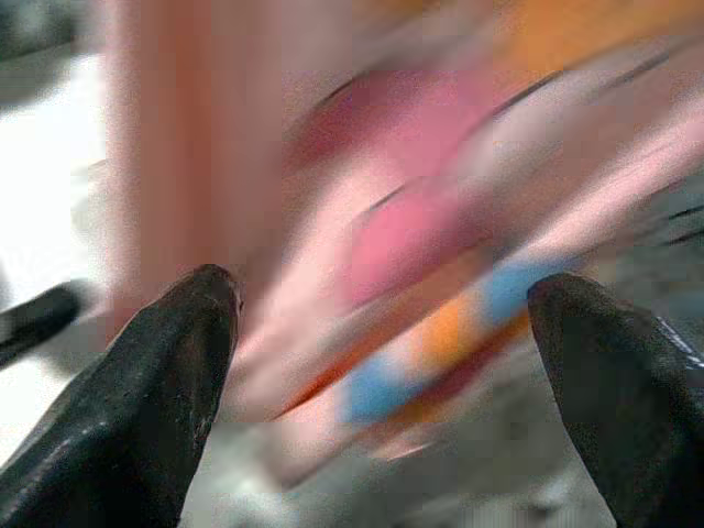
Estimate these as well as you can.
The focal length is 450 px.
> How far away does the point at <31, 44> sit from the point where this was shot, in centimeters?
91.8 cm.
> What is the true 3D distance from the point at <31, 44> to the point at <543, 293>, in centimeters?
117.1 cm.
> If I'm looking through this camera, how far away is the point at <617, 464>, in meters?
0.073 m.
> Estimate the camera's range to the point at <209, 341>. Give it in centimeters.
7.6 cm.
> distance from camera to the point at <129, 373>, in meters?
0.061 m.
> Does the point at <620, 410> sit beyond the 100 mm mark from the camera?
No.
